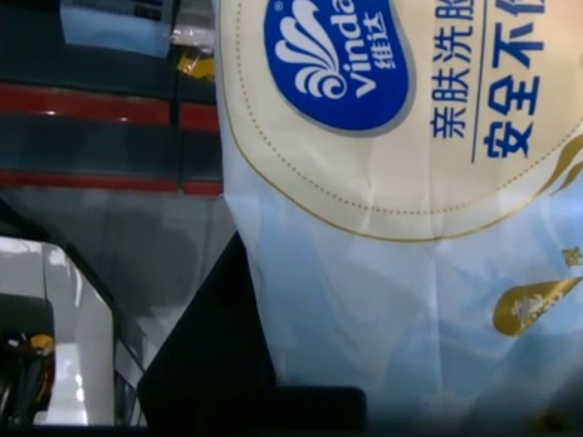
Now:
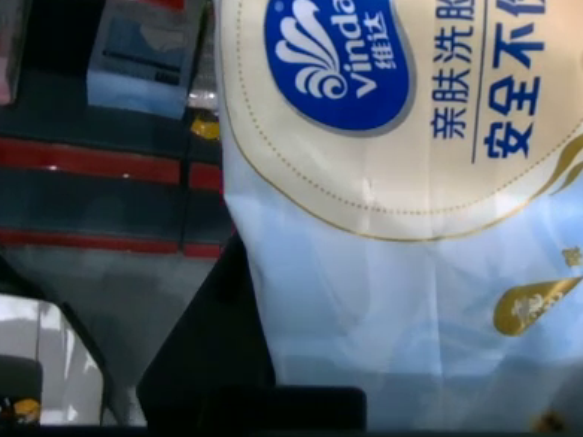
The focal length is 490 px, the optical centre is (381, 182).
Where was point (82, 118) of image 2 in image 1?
[61, 59]
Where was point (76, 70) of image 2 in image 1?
[48, 5]
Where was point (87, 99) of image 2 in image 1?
[63, 37]
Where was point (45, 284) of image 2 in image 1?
[47, 222]
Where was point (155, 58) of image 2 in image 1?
out of view
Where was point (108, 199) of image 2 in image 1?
[101, 138]
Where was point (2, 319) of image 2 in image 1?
[7, 262]
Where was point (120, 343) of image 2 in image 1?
[127, 278]
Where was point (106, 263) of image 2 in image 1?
[106, 201]
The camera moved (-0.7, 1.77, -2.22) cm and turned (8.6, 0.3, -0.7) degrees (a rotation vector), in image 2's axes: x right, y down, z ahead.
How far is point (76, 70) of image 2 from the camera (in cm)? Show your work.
Match in image 1: (48, 5)
Lens distortion: small
Corrected for the turn = (48, 5) rotated by (-8.6, -0.3, 0.7) degrees = (60, 80)
Disparity in x = 60 − 76 = -16 px
Pixels from centre = 60 − 381 = -321 px
Depth = (focal length × move right − pixels from centre × move ahead) ÷ disparity = (490 × (-0.7) − (-321) × (-2.22)) ÷ (-16) = (-343 − 712.62) ÷ (-16) = -1055.62 ÷ (-16) = 66.0 cm
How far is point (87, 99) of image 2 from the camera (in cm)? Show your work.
Match in image 1: (63, 37)
Lens distortion: small
Corrected for the turn = (63, 37) rotated by (-8.6, -0.3, 0.7) degrees = (71, 110)
Disparity in x = 71 − 87 = -16 px
Pixels from centre = 71 − 381 = -310 px
Depth = (focal length × move right − pixels from centre × move ahead) ÷ disparity = (490 × (-0.7) − (-310) × (-2.22)) ÷ (-16) = (-343 − 688.2) ÷ (-16) = -1031.2 ÷ (-16) = 64.5 cm
